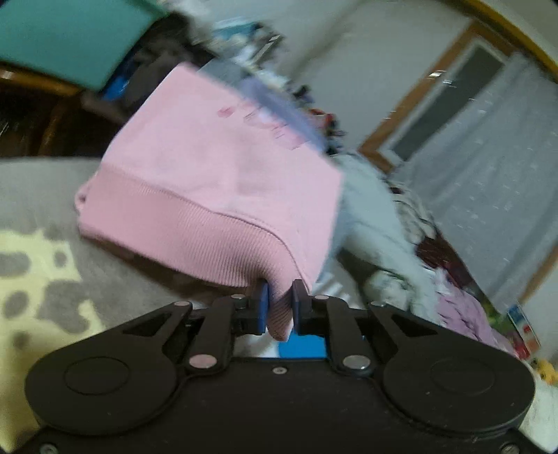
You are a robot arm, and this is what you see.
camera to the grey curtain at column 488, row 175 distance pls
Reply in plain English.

Along the camera's viewing axis, the grey curtain at column 488, row 175 is 117 centimeters out.

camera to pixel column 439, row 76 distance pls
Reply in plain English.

Along the camera's viewing axis, pixel column 439, row 76 is 133 centimeters out.

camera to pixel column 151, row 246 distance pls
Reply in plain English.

Along the camera's viewing axis, pixel column 151, row 246 is 16 centimeters out.

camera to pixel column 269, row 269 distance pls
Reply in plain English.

Along the camera's viewing axis, pixel column 269, row 269 is 14 centimeters out.

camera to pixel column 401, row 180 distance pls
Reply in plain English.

Along the camera's viewing axis, pixel column 401, row 180 is 141 centimeters out.

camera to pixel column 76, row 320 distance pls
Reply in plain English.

Along the camera's viewing axis, pixel column 76, row 320 is 11 centimeters out.

